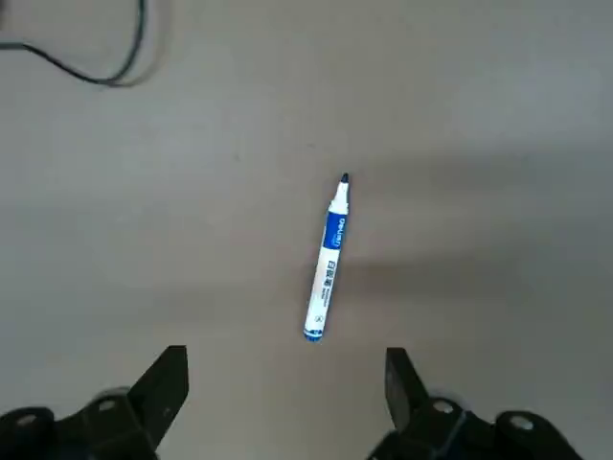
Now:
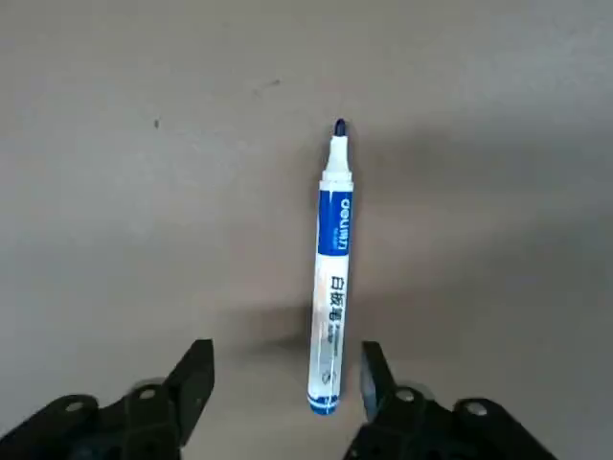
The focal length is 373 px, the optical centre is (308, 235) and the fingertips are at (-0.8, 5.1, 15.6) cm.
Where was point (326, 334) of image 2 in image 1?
[320, 294]
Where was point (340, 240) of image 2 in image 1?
[336, 240]
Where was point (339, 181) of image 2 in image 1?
[340, 208]
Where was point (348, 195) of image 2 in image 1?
[344, 216]
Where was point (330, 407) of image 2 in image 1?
[318, 337]
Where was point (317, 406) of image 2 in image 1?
[308, 335]
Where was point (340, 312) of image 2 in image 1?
[330, 282]
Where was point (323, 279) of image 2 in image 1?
[323, 261]
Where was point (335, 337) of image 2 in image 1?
[326, 295]
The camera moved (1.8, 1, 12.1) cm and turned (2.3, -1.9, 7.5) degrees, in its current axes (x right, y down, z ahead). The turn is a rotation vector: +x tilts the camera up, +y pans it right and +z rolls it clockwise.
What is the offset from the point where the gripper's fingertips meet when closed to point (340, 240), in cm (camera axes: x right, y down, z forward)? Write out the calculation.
Same point in image 1: (336, 240)
Lens distortion: small
Corrected for the turn = (336, 240) rotated by (-2.3, 1.9, -7.5) degrees = (350, 250)
Parallax in x = 350 - 340 = 10 px
Pixels from centre = 350 - 308 = 42 px
Depth = (focal length * move right - pixels from centre * move ahead) / parallax = (373 * 1.8 - 42 * 12.1) / 10 = (671.4 - 508.2) / 10 = 163.2 / 10 = 16.3 cm
Right of the camera = (x - centre x) * depth / focal length = (340 - 308) * 16.3 / 373 = 1.4 cm
Down from the camera = (y - centre y) * depth / focal length = (240 - 235) * 16.3 / 373 = 0.2 cm
From the fingertips = (right, down, depth) - fingertips = (1.4, 0.2, 16.3) - (-0.8, 5.1, 15.6) = (2.2, -4.9, 0.7) cm
Between the fingers? no
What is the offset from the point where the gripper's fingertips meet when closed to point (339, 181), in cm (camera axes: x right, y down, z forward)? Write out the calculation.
Same point in image 1: (340, 208)
Lens distortion: small
Corrected for the turn = (340, 208) rotated by (-2.3, 1.9, -7.5) degrees = (350, 218)
Parallax in y = 218 - 181 = 37 px
Pixels from centre = 218 - 235 = -17 px
Depth = (focal length * move down - pixels from centre * move ahead) / parallax = (373 * 1 - (-17) * 12.1) / 37 = (373 - (-205.7)) / 37 = 578.7 / 37 = 15.6 cm
Right of the camera = (x - centre x) * depth / focal length = (339 - 308) * 15.6 / 373 = 1.3 cm
Down from the camera = (y - centre y) * depth / focal length = (181 - 235) * 15.6 / 373 = -2.3 cm
From the fingertips = (right, down, depth) - fingertips = (1.3, -2.3, 15.6) - (-0.8, 5.1, 15.6) = (2.1, -7.4, 0.0) cm
Between the fingers? no
